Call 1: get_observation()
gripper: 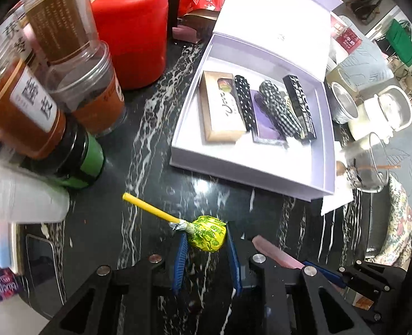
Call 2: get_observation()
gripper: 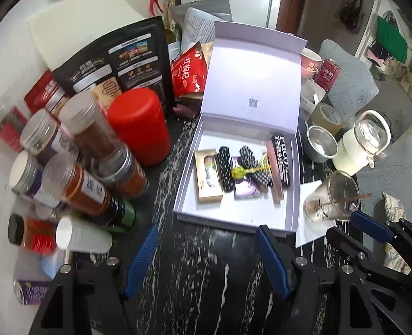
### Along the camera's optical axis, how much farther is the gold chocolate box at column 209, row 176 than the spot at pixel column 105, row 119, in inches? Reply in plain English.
The distance from the camera to the gold chocolate box at column 209, row 176 minus the distance to the spot at pixel column 105, row 119 comes out to 4.3 inches.

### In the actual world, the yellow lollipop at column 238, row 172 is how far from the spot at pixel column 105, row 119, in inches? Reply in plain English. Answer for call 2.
The straight-line distance between the yellow lollipop at column 238, row 172 and the spot at pixel column 105, row 119 is 9.7 inches.

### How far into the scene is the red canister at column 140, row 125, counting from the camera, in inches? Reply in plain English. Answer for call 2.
The red canister at column 140, row 125 appears at a camera distance of 10.7 inches.

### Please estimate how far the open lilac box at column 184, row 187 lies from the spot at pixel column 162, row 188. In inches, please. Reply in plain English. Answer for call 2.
The Euclidean distance from the open lilac box at column 184, row 187 to the spot at pixel column 162, row 188 measures 2.4 inches.

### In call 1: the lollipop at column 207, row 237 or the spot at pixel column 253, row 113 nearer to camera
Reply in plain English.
Weighing the lollipop at column 207, row 237 against the spot at pixel column 253, row 113 for camera distance, the nearer is the lollipop at column 207, row 237.

